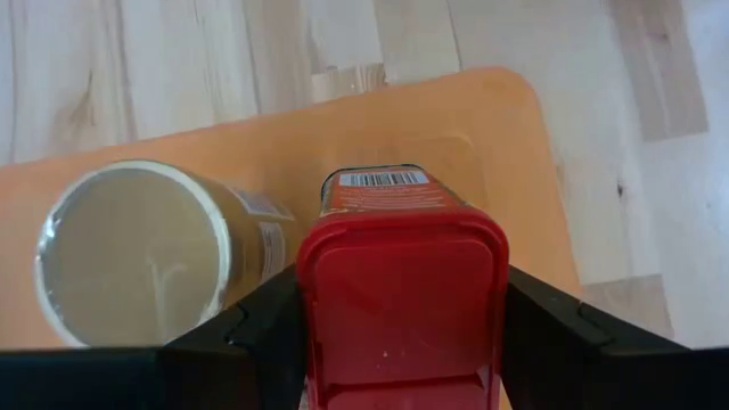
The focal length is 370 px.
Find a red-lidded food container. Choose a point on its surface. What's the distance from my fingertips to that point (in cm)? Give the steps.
Where the fingertips would meet: pixel (401, 273), depth ≈ 11.0 cm
Red-lidded food container: pixel (403, 254), depth ≈ 7.6 cm
Ahead = object depth − fingertip depth = 7.6 − 11.0 = -3.4 cm
Right of the fingertips ≈ -0.2 cm
Down from the fingertips ≈ -1.0 cm
Distance = √(ahead² + right² + down²) = √((-3.4)² + (-0.2)² + (-1.0)²) = 3.5 cm
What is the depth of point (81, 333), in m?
0.102
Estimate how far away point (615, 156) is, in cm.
20.9
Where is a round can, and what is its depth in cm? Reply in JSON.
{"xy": [163, 243], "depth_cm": 10.4}
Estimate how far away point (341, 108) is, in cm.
21.7
